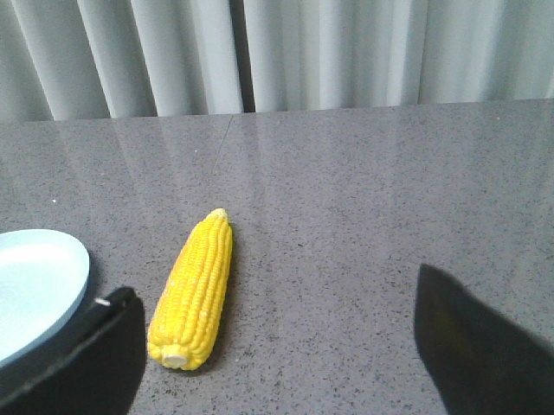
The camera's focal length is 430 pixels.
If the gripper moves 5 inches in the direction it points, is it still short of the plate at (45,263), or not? Yes
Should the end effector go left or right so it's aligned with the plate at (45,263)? left
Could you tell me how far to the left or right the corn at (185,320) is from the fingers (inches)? left: 2.7
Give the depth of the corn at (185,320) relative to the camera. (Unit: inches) 12.3
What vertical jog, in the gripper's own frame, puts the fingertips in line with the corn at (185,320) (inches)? down: 4.8
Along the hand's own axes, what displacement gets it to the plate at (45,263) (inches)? left: 9.4, down: 5.8, forward: 11.3
